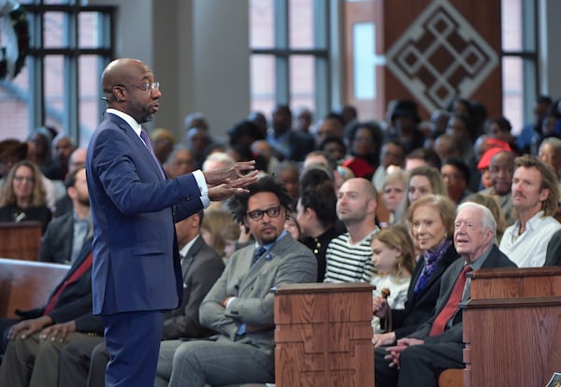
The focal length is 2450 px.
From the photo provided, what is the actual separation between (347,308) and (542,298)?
0.77m

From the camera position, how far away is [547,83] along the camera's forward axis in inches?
1310

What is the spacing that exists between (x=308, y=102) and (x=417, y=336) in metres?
21.5

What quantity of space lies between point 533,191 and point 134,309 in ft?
14.8

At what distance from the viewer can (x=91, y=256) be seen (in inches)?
505

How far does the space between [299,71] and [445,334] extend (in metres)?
22.0

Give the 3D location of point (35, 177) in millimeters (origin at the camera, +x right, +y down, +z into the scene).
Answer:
(-1745, -116, 17391)

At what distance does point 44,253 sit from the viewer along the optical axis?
1553 centimetres

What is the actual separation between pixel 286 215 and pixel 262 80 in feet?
68.9

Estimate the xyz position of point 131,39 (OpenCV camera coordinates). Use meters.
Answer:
(-1.65, -1.70, 27.00)

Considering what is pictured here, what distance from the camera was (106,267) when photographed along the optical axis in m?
7.76

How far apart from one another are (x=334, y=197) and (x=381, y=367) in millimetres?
2404

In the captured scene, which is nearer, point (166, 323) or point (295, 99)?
point (166, 323)

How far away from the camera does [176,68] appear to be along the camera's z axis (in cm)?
2644

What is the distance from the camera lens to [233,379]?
10.5 m

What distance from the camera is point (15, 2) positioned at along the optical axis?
18141 mm

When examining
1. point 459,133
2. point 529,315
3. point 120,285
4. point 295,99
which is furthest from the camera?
point 295,99

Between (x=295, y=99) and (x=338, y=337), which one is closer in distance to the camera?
(x=338, y=337)

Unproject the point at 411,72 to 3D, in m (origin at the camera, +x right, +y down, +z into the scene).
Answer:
(1.64, -1.51, 30.47)

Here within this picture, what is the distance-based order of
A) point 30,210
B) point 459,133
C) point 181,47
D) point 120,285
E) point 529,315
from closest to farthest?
point 120,285 → point 529,315 → point 30,210 → point 459,133 → point 181,47

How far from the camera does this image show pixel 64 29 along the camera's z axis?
28172 mm

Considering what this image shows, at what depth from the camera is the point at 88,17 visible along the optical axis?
2798 cm

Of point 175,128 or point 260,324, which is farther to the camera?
point 175,128
